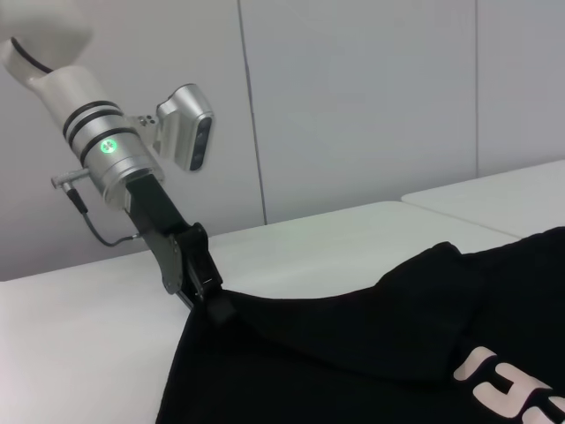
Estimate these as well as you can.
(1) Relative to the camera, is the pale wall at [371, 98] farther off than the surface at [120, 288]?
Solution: Yes.
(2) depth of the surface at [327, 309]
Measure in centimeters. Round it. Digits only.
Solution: 48
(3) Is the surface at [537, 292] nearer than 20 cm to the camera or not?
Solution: No.
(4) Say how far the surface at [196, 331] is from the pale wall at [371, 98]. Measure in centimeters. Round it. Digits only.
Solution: 56
